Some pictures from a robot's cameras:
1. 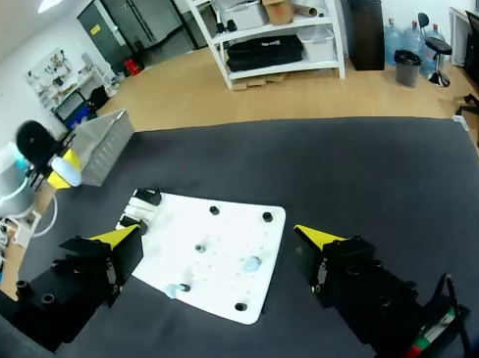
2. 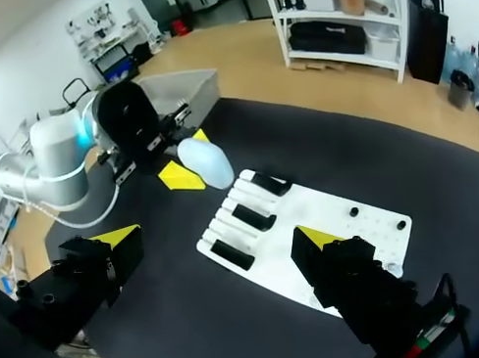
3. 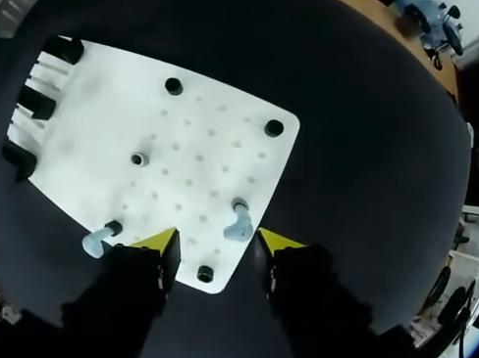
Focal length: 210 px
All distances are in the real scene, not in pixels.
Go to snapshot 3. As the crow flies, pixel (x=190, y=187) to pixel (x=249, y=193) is four centimetres.
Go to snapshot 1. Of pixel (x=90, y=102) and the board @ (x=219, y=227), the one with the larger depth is pixel (x=90, y=102).
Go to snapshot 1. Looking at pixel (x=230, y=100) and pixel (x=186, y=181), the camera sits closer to pixel (x=186, y=181).
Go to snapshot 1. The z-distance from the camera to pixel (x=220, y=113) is one hundred eighty centimetres.
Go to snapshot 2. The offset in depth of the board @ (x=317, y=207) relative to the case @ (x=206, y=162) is twelve centimetres.
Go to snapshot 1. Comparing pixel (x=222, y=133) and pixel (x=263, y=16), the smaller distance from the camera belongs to pixel (x=222, y=133).
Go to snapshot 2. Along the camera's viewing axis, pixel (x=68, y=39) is two hundred eleven centimetres out.
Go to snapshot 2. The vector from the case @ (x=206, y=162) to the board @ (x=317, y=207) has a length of twenty centimetres.
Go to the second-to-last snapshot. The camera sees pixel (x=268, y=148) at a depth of thirty-eight centimetres.
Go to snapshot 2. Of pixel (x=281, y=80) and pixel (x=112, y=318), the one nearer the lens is pixel (x=112, y=318).
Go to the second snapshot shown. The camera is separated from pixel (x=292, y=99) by one hundred fifty-four centimetres.
